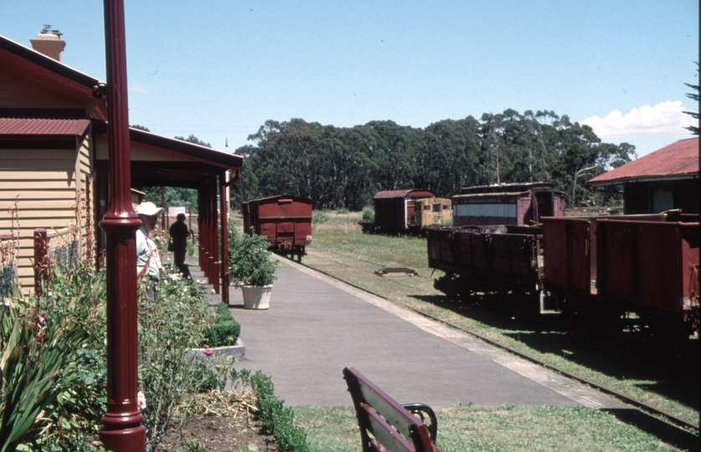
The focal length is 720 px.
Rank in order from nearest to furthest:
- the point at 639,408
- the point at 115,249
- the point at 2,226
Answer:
the point at 115,249
the point at 639,408
the point at 2,226

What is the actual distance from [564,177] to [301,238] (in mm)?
43736

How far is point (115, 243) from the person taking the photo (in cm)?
381

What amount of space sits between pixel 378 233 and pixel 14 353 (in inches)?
1962

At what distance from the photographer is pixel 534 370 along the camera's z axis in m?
9.55

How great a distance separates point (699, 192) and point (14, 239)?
22.3 feet

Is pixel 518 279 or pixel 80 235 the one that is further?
pixel 518 279

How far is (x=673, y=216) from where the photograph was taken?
11.6m

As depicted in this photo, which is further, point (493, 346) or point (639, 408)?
point (493, 346)

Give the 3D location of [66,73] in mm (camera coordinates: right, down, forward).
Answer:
(-3892, -2095, 9812)

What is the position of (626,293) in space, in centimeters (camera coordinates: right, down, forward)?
(380, 93, 987)

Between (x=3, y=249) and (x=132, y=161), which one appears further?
(x=132, y=161)

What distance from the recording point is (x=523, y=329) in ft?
42.9

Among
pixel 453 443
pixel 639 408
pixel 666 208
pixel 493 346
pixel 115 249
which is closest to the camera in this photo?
pixel 115 249

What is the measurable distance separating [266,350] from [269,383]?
3.53m

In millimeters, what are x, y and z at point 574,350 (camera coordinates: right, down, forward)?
(3454, 1914, 11016)

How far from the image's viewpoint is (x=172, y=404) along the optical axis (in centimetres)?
525

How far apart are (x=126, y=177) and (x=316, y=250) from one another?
34417mm

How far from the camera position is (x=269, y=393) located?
6.57 m

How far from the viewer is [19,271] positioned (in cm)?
871

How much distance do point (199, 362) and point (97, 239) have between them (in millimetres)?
5988

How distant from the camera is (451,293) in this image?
17203 millimetres

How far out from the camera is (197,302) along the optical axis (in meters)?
6.83
